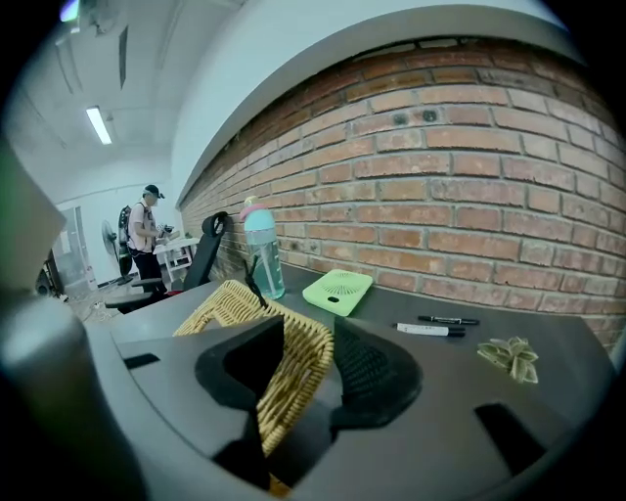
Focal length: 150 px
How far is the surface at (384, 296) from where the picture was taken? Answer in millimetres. The surface at (384, 296) sits about 353 mm away.
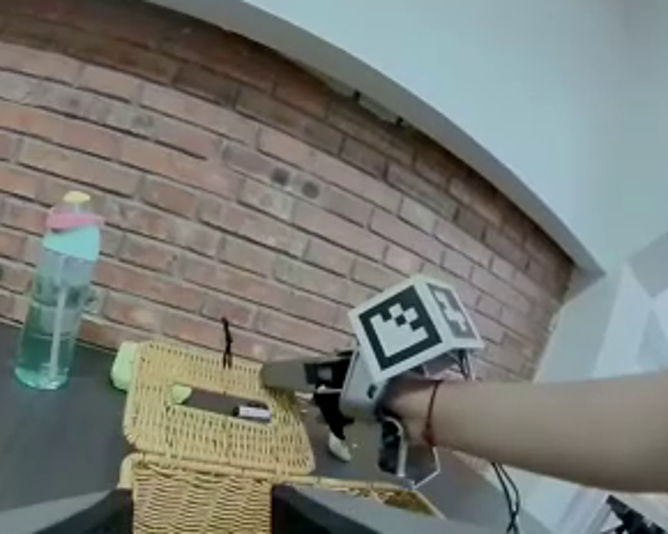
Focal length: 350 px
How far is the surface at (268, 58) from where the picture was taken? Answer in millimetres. The surface at (268, 58) sits about 682 mm away.
